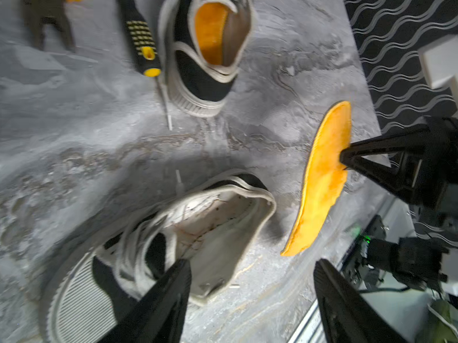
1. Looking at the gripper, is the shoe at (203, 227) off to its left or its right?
left
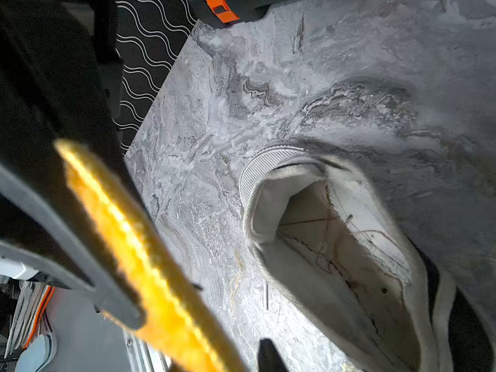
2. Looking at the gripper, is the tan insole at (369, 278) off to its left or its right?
right
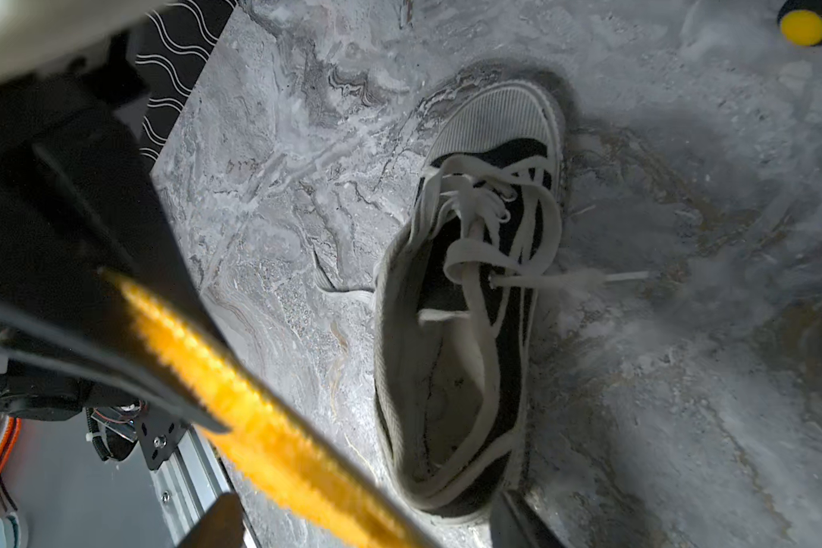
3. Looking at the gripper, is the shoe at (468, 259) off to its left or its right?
right
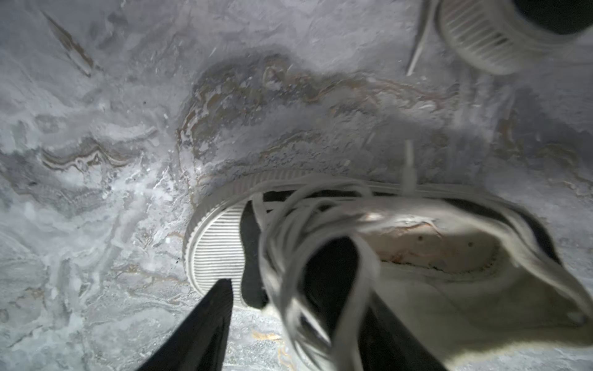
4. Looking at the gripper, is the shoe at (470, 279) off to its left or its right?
right
